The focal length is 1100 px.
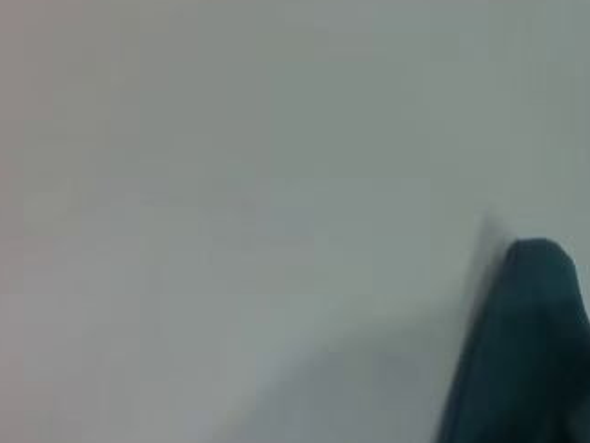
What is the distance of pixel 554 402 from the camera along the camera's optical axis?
0.313 m

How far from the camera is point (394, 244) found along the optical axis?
0.285m

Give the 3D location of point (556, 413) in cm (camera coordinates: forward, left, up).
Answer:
(31.1, -7.5, -5.5)

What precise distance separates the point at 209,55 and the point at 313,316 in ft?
0.212

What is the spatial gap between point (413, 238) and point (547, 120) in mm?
134

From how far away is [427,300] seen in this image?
0.288 meters

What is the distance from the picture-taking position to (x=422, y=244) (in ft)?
0.971

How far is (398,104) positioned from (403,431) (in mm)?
104

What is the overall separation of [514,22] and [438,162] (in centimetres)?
12.2

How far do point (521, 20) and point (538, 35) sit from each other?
11mm

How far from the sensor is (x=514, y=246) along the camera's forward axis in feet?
1.108

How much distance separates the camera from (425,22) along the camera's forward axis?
359 mm

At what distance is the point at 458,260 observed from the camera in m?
0.310

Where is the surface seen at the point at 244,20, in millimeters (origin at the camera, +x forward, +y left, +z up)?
(275, 12, 49)

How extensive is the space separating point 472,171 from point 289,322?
4.64 inches

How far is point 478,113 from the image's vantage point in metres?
0.361

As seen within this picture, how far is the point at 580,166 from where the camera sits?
41.2 centimetres

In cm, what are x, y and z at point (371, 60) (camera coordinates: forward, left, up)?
(31.8, -2.2, 4.6)
